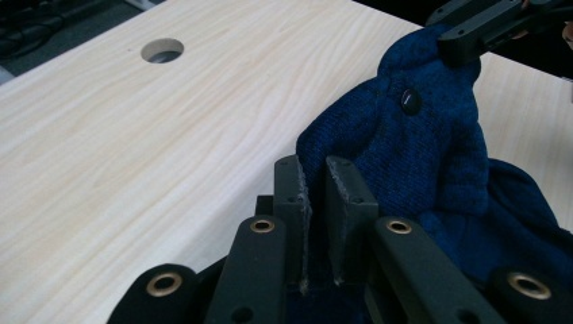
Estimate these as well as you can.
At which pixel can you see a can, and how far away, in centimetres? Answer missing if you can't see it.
missing
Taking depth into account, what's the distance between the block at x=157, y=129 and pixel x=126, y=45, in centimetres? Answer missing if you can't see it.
missing
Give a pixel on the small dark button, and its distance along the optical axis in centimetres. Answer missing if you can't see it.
x=408, y=101, 14.7 centimeters
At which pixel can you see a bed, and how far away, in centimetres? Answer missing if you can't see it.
missing
